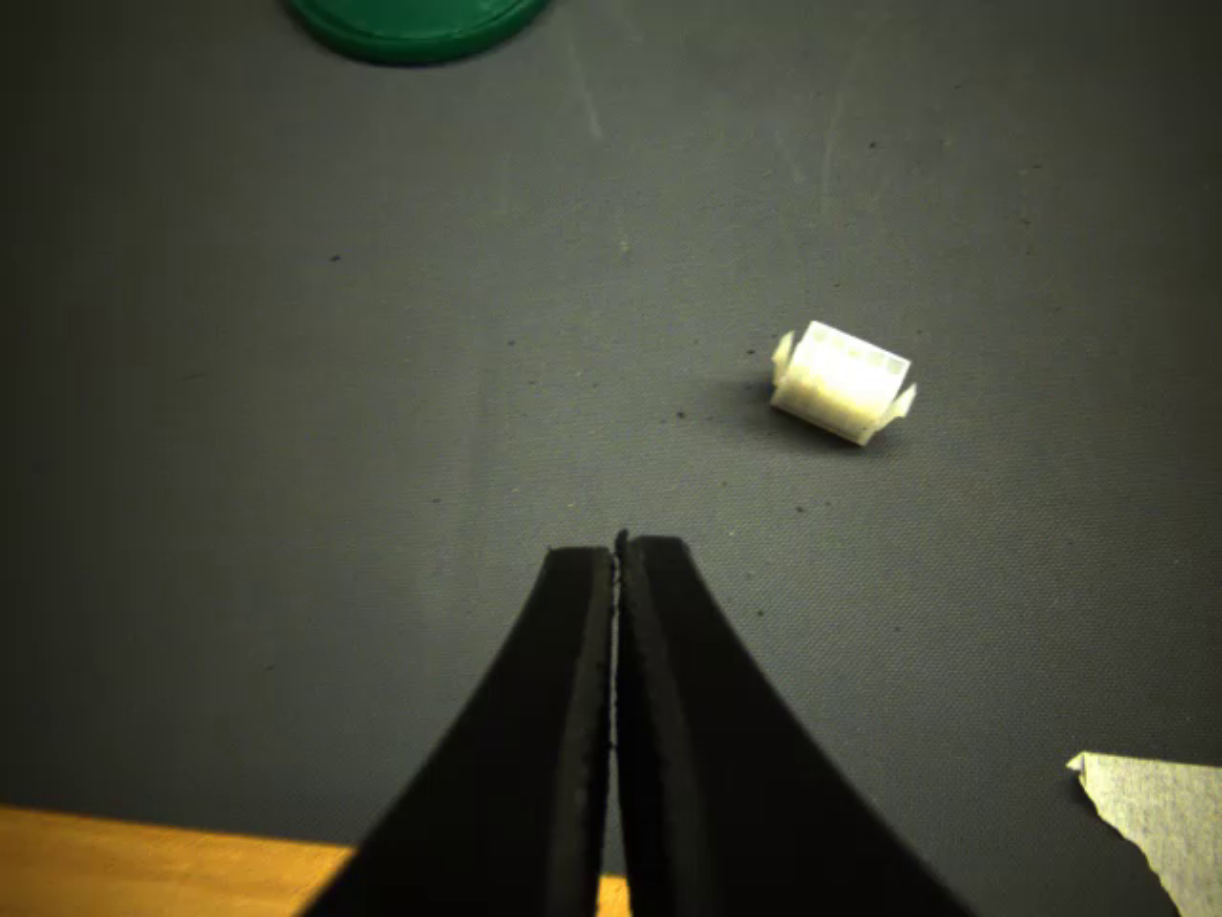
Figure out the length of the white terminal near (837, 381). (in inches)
around 1.1 in

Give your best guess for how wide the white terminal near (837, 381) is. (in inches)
around 0.7 in

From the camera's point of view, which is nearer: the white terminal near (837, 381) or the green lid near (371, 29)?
the white terminal

